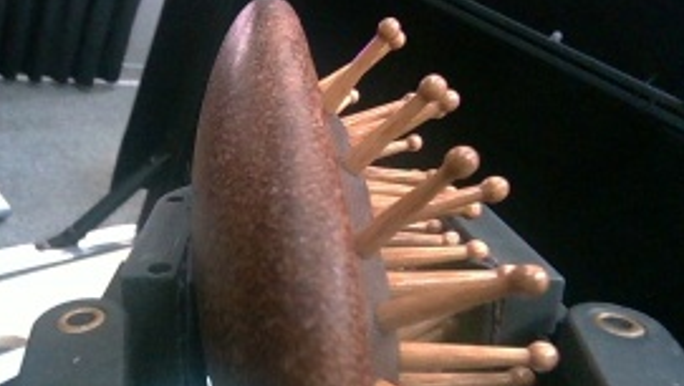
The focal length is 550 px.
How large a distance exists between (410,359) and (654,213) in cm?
105.4

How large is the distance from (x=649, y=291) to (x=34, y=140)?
1.824 meters

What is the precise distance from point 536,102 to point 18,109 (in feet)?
5.861

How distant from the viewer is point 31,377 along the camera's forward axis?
5.8 cm

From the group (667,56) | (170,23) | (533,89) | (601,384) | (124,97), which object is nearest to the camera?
(601,384)

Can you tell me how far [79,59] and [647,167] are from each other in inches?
83.17

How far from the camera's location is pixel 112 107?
2280 millimetres

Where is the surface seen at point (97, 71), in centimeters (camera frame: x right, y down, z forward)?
(-109.6, -54.5, 234.4)

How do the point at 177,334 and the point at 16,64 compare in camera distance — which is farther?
the point at 16,64

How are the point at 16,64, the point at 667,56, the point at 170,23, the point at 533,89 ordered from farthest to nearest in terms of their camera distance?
the point at 16,64, the point at 170,23, the point at 533,89, the point at 667,56

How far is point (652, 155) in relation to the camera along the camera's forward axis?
0.990 meters

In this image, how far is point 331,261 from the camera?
65mm

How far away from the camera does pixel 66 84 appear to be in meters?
2.265

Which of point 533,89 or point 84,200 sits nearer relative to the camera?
point 533,89

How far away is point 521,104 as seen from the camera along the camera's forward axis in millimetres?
1104

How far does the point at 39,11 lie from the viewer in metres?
1.995

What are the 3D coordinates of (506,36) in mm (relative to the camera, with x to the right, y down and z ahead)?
(301, -292, 1087)

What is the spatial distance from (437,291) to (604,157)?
1.054 m

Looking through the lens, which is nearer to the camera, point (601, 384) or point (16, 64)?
point (601, 384)

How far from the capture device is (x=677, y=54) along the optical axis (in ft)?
3.240

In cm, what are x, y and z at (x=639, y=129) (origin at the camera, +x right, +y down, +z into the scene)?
(49.2, -10.4, 99.7)

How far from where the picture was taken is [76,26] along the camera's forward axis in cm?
212.4
